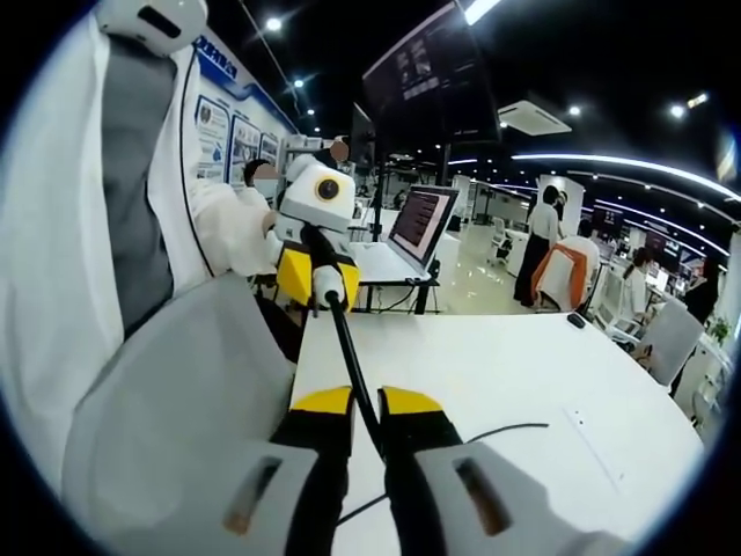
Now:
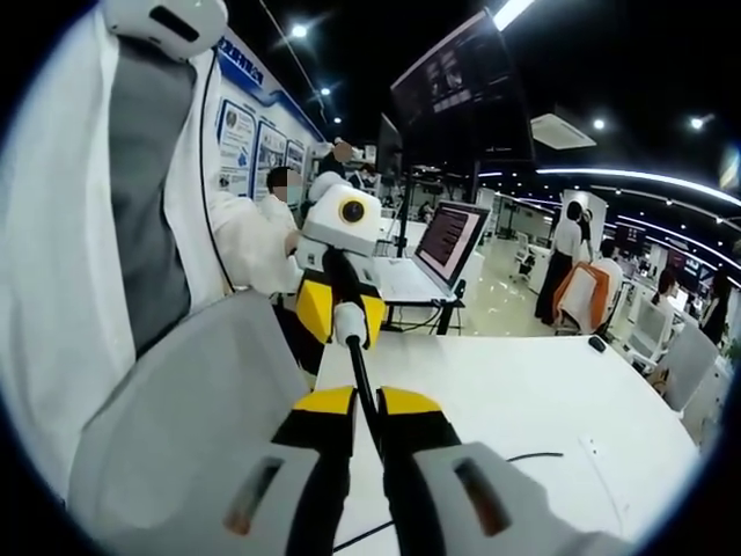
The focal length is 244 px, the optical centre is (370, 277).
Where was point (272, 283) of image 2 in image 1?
[251, 263]
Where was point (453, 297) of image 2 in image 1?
[427, 275]
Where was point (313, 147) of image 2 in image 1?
[287, 140]
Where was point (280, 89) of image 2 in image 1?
[254, 83]
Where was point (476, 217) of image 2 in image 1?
[446, 198]
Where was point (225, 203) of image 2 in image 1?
[204, 189]
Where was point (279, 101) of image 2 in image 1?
[253, 94]
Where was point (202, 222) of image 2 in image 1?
[182, 209]
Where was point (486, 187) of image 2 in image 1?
[462, 174]
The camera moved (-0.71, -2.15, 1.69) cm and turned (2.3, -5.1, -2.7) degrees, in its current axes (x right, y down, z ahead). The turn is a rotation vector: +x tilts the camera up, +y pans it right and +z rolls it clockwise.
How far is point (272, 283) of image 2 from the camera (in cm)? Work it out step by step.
Same point in image 1: (251, 263)
Lens distortion: too large to triangulate
Depth ≈ 32.2 cm
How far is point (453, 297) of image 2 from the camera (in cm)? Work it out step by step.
Same point in image 1: (427, 275)
Lens distortion: small
Without the rotation = (427, 275) rotated by (-2.3, 5.1, 2.7) degrees = (450, 288)
Parallax in y = 288 − 297 = -9 px, too small to triangulate
Depth ≈ 59.7 cm
